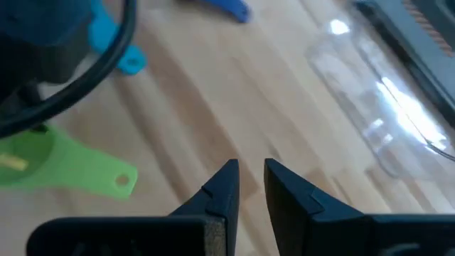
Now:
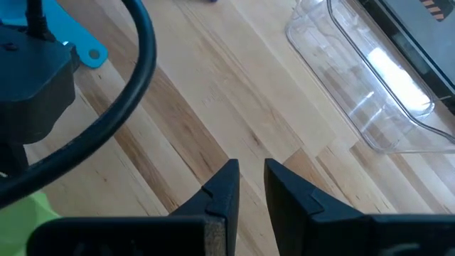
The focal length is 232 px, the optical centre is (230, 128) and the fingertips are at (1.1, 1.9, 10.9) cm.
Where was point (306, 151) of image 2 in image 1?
[323, 170]
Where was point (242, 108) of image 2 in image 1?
[266, 125]
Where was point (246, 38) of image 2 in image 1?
[272, 59]
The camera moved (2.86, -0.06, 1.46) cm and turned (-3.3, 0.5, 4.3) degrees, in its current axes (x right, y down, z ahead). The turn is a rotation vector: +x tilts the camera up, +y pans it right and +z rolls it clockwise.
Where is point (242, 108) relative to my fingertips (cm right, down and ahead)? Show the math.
Same point in image 1: (266, 125)
Lens distortion: small
With the camera's turn undone = (266, 125) rotated by (3.3, -0.5, -4.3) degrees = (263, 109)
Disparity in x = 263 - 242 = 21 px
Pixels from centre = 263 - 230 = 33 px
Depth = (focal length * move right - pixels from centre * move ahead) / disparity = (232 * 2.86 - 33 * 1.46) / 21 = (663.52 - 48.18) / 21 = 615.34 / 21 = 29.3 cm
Right of the camera = (x - centre x) * depth / focal length = (242 - 230) * 29.3 / 232 = 1.5 cm
Down from the camera = (y - centre y) * depth / focal length = (108 - 128) * 29.3 / 232 = -2.5 cm
From the fingertips = (right, down, depth) - fingertips = (1.5, -2.5, 29.3) - (1.1, 1.9, 10.9) = (0.4, -4.4, 18.4) cm
Is that point where the fingertips would close? no
